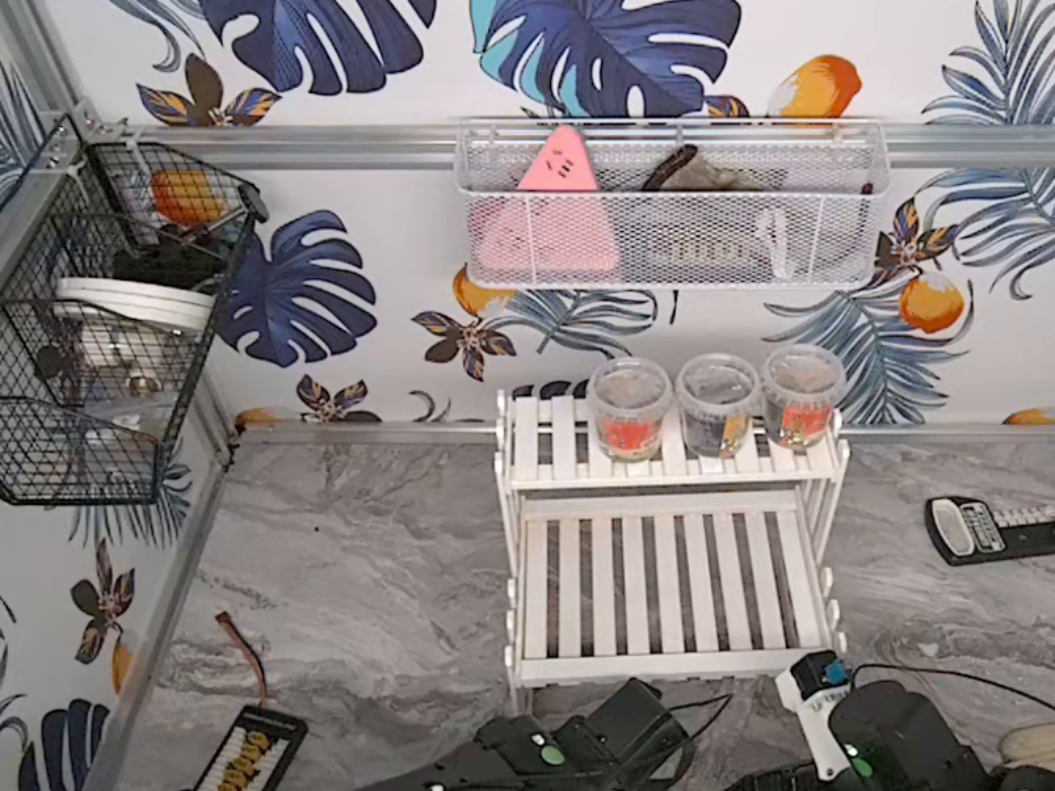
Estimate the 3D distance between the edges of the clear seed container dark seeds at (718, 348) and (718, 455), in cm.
9.1
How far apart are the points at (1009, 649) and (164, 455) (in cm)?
83.3
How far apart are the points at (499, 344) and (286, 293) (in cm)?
24.7
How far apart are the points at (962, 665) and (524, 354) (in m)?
0.62
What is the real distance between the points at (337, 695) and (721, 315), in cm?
60.5
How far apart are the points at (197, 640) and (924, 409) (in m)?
0.91
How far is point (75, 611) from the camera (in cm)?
97.8
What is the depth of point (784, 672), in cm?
76.0
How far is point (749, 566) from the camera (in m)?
0.95
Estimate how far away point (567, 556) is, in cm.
95.6
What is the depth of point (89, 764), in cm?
99.9
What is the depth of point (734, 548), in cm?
96.3
